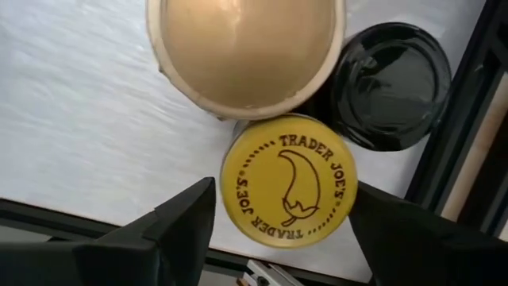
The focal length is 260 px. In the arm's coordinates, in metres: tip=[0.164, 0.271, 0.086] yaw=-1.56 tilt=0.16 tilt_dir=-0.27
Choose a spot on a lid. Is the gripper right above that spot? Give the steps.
Lid: pixel (290, 181)
Where the gripper would land: (283, 187)
Error right in the picture ~ -0.001 m
Error up in the picture ~ 0.009 m
Picture right, in the arm's axes = (cos(yaw), sin(yaw)) = (cos(-1.56), sin(-1.56)) = (0.011, -1.000)
Picture up, in the arm's axes = (-sin(yaw), cos(yaw)) = (1.000, 0.011)
Move = error right * picture right + error up * picture up = -0.001 * (0.011, -1.000) + 0.009 * (1.000, 0.011) = (0.009, 0.001) m
Target = tip + move = (0.164, 0.271) + (0.009, 0.001) = (0.173, 0.272) m
Length of the move = sqrt(0.009**2 + 0.001**2) = 0.009 m
Lined up (within 0.02 m)? 0.009 < 0.02, so yes
